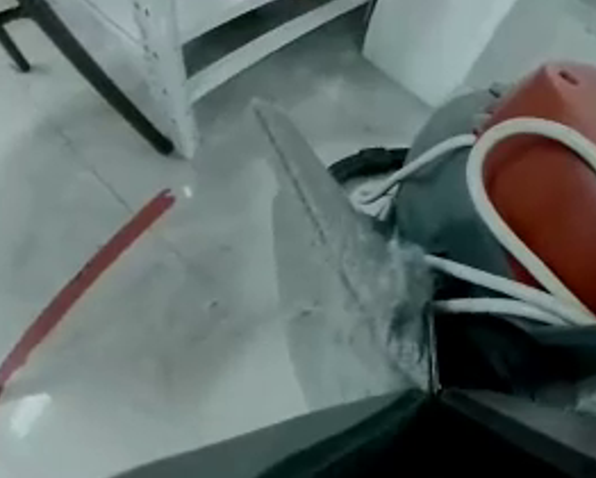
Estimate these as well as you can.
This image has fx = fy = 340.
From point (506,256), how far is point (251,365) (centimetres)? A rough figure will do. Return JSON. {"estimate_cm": 38}
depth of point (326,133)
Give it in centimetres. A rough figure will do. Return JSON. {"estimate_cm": 60}
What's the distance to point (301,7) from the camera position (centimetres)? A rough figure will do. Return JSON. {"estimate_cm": 57}
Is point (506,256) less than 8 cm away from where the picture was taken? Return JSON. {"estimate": false}
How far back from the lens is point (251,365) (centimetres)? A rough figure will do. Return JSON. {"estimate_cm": 44}
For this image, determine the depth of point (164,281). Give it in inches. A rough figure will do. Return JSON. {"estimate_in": 19}
